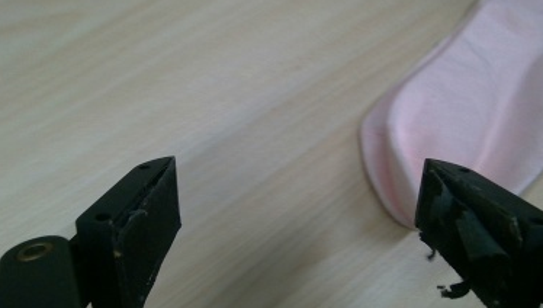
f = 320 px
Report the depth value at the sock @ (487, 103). The sock @ (487, 103) sits about 17.6 cm away.
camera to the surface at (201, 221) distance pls The depth is 14.0 cm.
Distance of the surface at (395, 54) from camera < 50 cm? Yes.
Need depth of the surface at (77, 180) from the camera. It's roughly 14.2 cm from the lens.
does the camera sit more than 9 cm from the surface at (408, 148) Yes.
